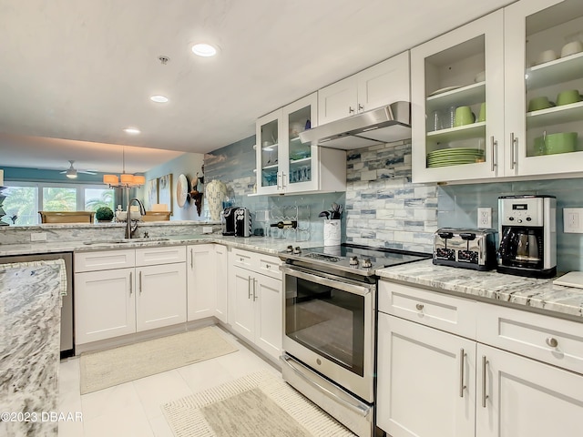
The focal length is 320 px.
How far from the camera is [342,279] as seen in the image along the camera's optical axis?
5.88 ft

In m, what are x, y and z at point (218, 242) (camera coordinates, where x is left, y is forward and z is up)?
(0.75, 3.27, -0.25)

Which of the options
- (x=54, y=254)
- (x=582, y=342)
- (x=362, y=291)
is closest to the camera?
(x=582, y=342)

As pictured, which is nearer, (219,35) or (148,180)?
(219,35)

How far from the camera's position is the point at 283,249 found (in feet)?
7.86

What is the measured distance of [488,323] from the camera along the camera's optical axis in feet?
4.14

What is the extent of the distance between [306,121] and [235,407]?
6.93 feet

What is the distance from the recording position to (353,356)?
175cm

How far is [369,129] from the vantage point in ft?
6.35

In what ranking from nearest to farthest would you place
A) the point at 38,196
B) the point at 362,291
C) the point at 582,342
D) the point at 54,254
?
1. the point at 582,342
2. the point at 362,291
3. the point at 54,254
4. the point at 38,196

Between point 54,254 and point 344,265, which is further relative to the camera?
point 54,254

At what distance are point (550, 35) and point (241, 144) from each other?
3.19m

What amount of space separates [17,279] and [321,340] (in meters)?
1.55

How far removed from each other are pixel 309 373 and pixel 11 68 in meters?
2.68

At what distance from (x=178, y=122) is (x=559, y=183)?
311 centimetres

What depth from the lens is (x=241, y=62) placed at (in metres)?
1.99

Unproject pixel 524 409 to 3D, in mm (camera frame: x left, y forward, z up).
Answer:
(-849, 1173, -696)

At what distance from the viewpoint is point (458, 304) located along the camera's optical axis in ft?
4.44

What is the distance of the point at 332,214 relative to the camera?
262cm

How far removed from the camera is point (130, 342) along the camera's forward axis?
2.97 m

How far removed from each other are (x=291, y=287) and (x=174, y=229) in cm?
219

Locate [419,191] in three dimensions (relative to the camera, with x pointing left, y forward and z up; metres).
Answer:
(-0.85, 2.15, 0.18)

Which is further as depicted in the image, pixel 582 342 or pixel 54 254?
pixel 54 254
